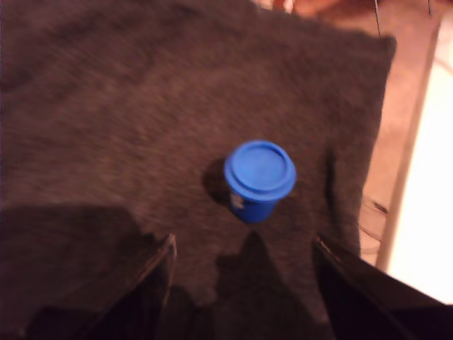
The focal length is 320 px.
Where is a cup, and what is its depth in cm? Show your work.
Position in the image: (260, 171)
Edge pixels: (230, 156), (279, 199)
Size in pixels = sqrt((279 - 230)^2 + (199 - 156)^2) = 65 px
True size: about 3.3 cm
Depth = focal length * true size / size in pixels = 320 * 3.3 / 65 = 16.2 cm
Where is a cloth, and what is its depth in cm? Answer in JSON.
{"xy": [131, 97], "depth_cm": 23.7}
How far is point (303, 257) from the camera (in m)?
0.173
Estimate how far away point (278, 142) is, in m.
0.222
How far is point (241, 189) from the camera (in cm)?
15.5
